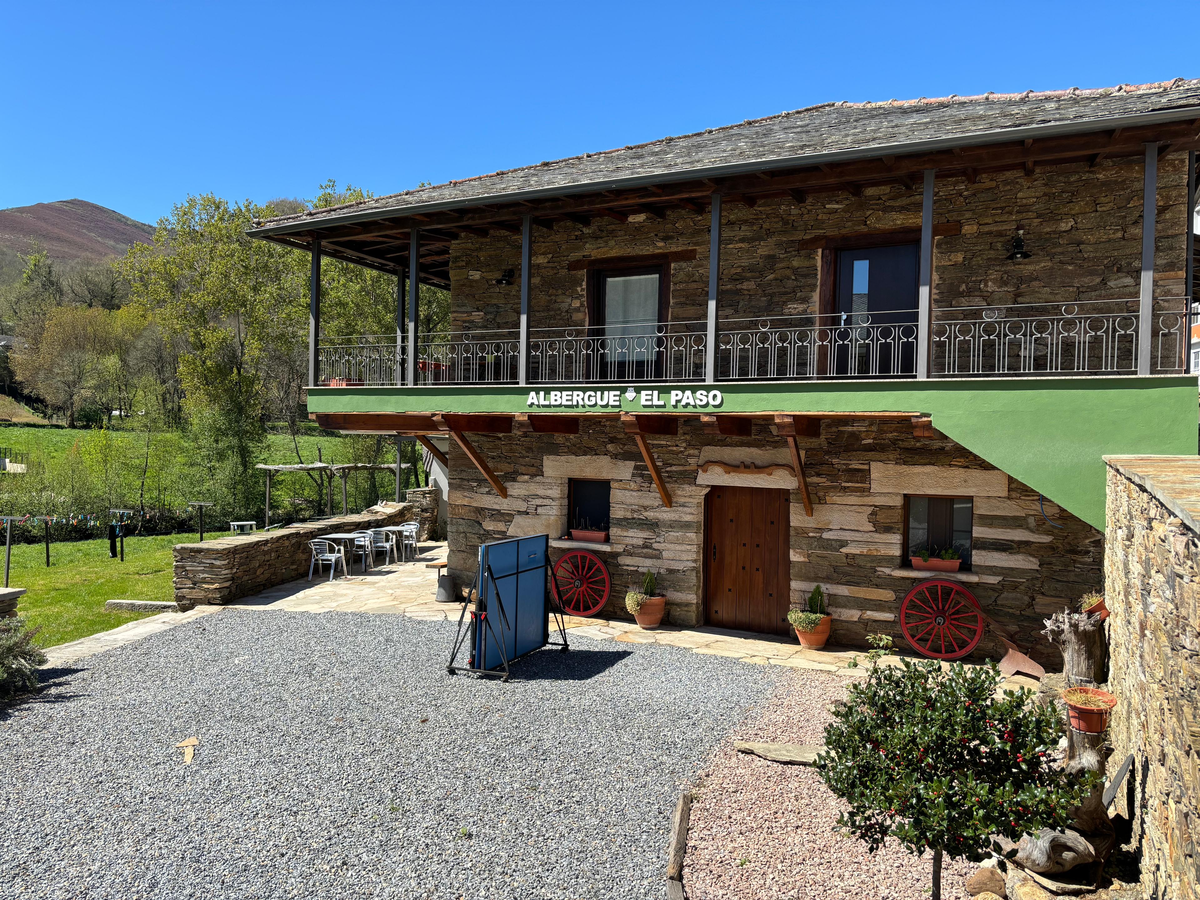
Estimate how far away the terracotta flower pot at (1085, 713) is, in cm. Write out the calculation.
Opposite edges: (1063, 699), (1116, 700)
Real size ≈ 31.2 cm
Apparent size = √((1116 - 1063)² + (700 - 699)²) = 53 px
Focal length ≈ 750 px
Depth = focal length · real size / apparent size = 750 · 31.2 / 53 = 441.5 cm
